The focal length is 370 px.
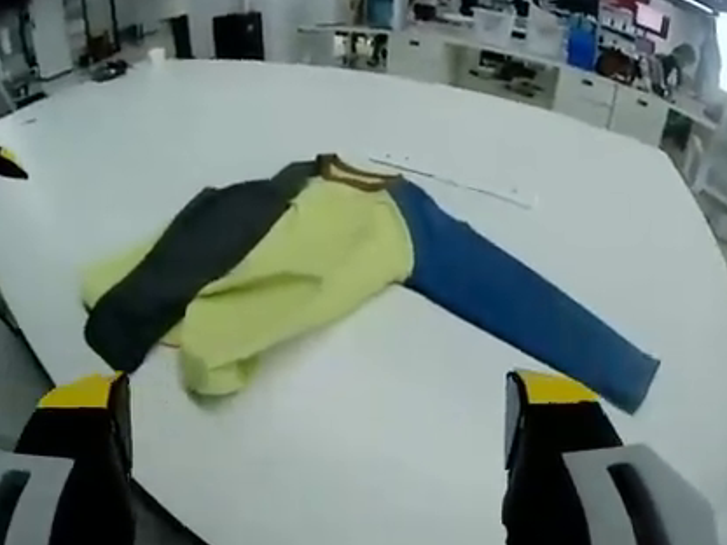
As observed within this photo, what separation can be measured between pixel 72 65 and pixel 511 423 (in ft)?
23.241

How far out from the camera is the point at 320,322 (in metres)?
0.345

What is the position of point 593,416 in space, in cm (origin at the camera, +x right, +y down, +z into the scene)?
(6.4, 4.2, 8.2)

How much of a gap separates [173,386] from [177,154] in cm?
50.0

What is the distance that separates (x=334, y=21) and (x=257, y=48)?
2.196 ft

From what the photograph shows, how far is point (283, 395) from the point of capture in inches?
11.76

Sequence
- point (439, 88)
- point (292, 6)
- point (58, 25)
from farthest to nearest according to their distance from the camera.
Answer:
point (58, 25) > point (292, 6) > point (439, 88)

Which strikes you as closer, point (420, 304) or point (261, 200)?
point (420, 304)

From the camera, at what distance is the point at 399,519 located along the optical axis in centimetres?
22.5

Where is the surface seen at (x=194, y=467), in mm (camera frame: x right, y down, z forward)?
(-123, 158, 239)

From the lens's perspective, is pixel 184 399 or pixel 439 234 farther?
pixel 439 234

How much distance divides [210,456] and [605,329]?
41.0 centimetres

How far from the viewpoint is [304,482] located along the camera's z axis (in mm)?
243

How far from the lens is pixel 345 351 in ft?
1.107

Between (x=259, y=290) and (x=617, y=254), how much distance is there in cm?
49.2

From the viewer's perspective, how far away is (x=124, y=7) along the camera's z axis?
3.980 m

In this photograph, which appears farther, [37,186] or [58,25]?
[58,25]

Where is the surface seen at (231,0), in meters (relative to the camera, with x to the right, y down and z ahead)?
(-1.045, -2.229, 2.306)

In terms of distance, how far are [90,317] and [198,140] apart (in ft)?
1.570

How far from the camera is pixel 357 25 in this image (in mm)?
2267

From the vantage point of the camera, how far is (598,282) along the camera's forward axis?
41.1 cm

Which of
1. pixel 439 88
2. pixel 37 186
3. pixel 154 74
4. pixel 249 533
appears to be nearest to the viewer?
pixel 249 533

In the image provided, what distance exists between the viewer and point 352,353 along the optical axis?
13.22 inches
